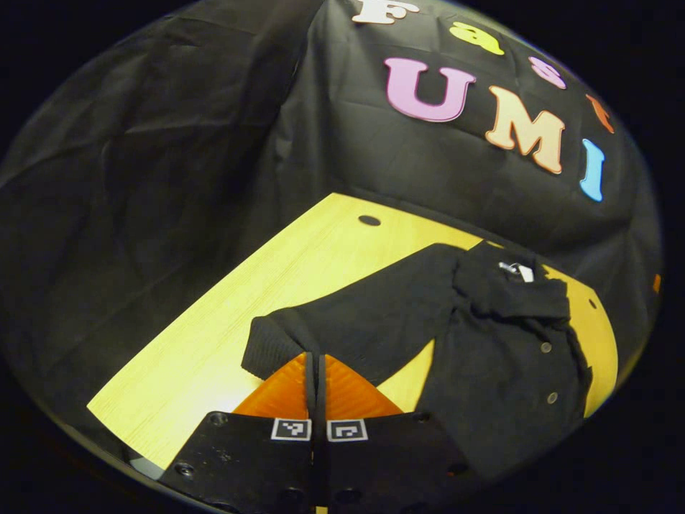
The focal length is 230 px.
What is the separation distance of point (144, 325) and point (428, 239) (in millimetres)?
714

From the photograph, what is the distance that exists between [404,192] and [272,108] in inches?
21.70

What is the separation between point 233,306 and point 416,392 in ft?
0.737

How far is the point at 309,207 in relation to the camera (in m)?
0.852

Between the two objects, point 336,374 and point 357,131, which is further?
point 357,131

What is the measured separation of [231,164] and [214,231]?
222mm

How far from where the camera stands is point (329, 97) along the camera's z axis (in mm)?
623

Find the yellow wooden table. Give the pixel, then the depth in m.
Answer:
[291,286], 0.281 m

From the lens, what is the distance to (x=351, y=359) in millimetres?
200

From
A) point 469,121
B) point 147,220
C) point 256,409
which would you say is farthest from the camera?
point 469,121

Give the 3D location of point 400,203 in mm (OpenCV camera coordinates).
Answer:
(206, -209, 759)

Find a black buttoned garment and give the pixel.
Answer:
(507, 371)

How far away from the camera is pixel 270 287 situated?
0.892 feet

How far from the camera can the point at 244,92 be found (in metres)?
0.420

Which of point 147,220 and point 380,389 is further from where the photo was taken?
point 147,220

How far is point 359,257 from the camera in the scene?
367 mm

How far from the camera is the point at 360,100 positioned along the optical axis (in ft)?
1.980

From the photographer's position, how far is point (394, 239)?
44.2cm

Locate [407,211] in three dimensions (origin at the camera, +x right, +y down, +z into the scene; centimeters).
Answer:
(23.2, -17.9, 76.4)
